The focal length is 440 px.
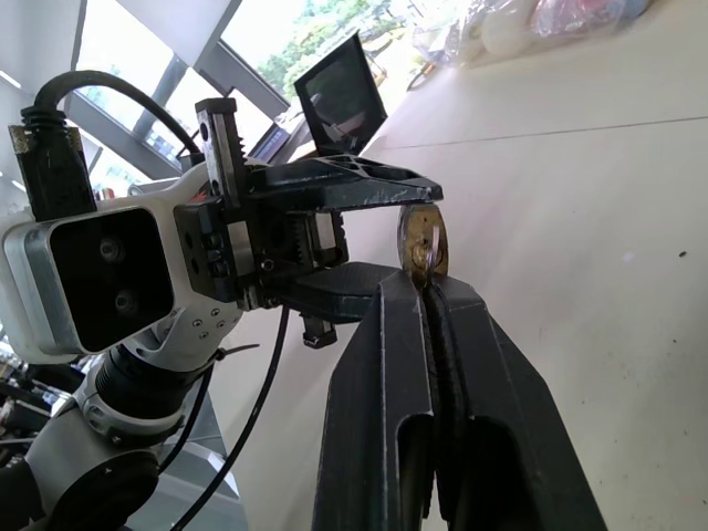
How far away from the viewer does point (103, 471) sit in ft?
0.82

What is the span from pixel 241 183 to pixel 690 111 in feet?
0.88

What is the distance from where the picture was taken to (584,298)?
231mm

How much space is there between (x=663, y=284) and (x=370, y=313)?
7.50 inches

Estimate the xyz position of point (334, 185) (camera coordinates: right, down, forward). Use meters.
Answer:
(-0.004, -0.024, 0.130)

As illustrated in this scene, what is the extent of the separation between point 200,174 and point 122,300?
0.198ft

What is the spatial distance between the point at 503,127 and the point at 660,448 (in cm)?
32.5

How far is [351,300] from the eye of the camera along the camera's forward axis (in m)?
0.14

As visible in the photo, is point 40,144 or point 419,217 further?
point 40,144

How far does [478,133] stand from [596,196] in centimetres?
20.5

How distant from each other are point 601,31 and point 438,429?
1.447 feet

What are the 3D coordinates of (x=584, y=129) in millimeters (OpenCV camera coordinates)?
(176, -101, 324)

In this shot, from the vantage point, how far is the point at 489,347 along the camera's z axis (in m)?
0.07

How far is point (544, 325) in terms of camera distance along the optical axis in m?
0.24

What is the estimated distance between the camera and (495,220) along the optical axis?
1.102 feet

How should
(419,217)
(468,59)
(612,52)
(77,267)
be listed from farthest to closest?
1. (468,59)
2. (612,52)
3. (77,267)
4. (419,217)

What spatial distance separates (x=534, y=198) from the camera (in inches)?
12.43

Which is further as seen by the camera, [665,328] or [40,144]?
[665,328]

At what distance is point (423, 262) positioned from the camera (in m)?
0.10

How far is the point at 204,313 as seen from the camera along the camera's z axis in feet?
0.78

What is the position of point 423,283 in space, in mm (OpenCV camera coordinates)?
(15, 4, 90)

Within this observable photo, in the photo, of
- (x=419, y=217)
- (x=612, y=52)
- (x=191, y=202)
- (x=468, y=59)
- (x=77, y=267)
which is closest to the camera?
(x=419, y=217)

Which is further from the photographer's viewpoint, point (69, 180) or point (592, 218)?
point (592, 218)
